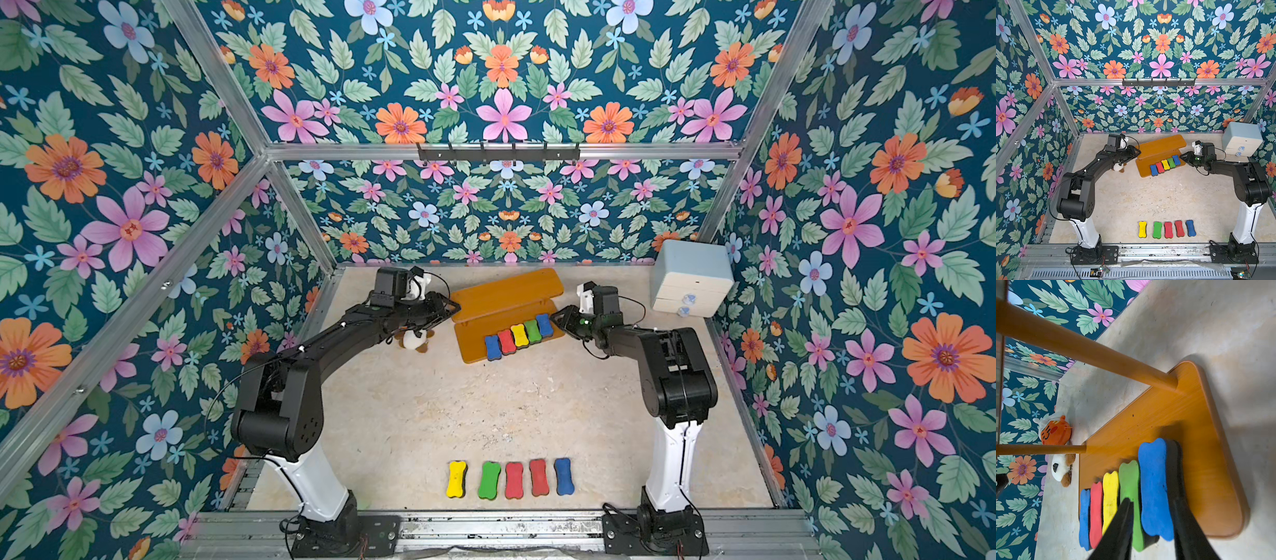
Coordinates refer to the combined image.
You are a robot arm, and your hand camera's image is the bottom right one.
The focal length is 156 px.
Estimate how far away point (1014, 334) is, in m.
0.079
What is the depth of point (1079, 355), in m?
0.100
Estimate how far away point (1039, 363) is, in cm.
64.4
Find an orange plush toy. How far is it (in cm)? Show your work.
Pixel: (1055, 431)
Edge pixels: (1038, 434), (1070, 426)
Apparent size = sqrt((1070 - 1038)**2 + (434 - 426)**2) = 33 px
Actual size ~ 9.0 cm
Depth = focal length * actual size / apparent size = 156 * 9.0 / 33 = 42.5 cm
